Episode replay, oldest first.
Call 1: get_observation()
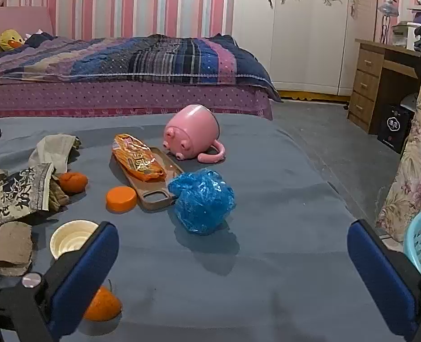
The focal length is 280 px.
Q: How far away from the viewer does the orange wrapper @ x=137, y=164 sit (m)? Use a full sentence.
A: Seen from the camera, the orange wrapper @ x=137, y=164 lies at a depth of 0.399 m.
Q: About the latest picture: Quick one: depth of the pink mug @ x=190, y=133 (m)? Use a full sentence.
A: The pink mug @ x=190, y=133 sits 0.420 m from the camera.
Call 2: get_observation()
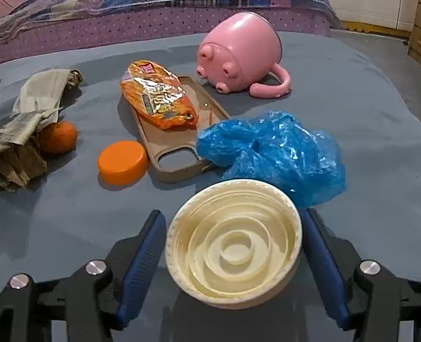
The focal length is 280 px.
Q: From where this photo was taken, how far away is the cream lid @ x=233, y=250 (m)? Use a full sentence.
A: In this image, the depth of the cream lid @ x=233, y=250 is roughly 0.122 m.
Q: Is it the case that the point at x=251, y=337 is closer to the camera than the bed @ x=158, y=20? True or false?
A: true
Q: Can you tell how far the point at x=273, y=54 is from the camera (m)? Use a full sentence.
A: The depth at the point at x=273, y=54 is 0.269 m.
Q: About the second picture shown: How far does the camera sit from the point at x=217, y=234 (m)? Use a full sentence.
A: The depth at the point at x=217, y=234 is 0.128 m.
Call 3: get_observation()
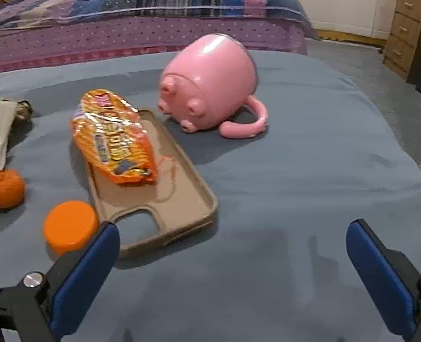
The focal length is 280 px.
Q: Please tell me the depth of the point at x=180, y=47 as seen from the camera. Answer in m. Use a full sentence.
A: The camera is separated from the point at x=180, y=47 by 1.043 m.
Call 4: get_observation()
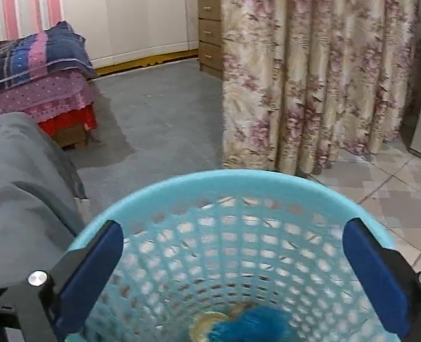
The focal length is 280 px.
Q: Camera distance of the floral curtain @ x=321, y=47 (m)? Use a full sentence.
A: From the lens, the floral curtain @ x=321, y=47 is about 0.714 m away.
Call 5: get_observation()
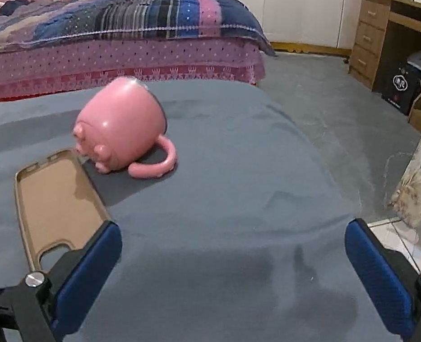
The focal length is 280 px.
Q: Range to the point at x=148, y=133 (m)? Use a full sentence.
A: Relative to the camera, the point at x=148, y=133 sits at a depth of 0.251 m.
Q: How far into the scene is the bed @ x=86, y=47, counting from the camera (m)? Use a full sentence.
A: In camera coordinates, the bed @ x=86, y=47 has a depth of 0.980 m.
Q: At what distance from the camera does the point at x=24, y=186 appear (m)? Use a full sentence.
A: In camera coordinates, the point at x=24, y=186 has a depth of 0.235 m.
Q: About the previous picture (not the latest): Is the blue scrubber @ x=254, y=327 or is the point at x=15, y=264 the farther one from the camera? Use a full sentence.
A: Given the blue scrubber @ x=254, y=327 and the point at x=15, y=264, the farther one from the lens is the blue scrubber @ x=254, y=327.
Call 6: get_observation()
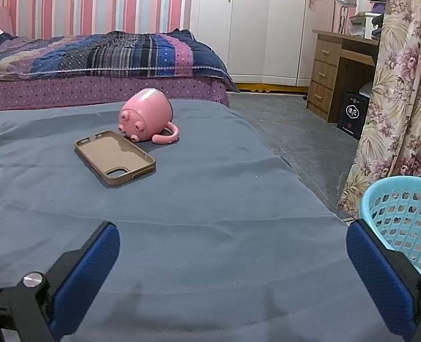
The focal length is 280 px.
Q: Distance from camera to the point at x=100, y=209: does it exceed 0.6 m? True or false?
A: false
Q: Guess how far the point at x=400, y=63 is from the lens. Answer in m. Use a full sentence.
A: In this image, the depth of the point at x=400, y=63 is roughly 0.665 m.
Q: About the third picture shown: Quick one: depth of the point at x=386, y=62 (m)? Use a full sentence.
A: The distance between the lens and the point at x=386, y=62 is 1.801 m.
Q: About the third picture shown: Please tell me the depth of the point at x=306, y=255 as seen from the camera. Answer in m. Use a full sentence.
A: The distance from the camera to the point at x=306, y=255 is 0.154 m.
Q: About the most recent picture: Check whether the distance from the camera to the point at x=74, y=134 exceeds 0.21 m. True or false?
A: true
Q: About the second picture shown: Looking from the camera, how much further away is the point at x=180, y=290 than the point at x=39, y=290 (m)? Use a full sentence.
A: Along the viewing axis, the point at x=180, y=290 lies beyond the point at x=39, y=290 by 0.070 m.
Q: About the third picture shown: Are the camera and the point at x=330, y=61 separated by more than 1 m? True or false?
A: true
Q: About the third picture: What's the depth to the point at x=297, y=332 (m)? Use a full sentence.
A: Along the camera's viewing axis, the point at x=297, y=332 is 0.121 m out.
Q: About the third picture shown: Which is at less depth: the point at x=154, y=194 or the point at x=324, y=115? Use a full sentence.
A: From the camera's viewpoint, the closer of the point at x=154, y=194 and the point at x=324, y=115 is the point at x=154, y=194.
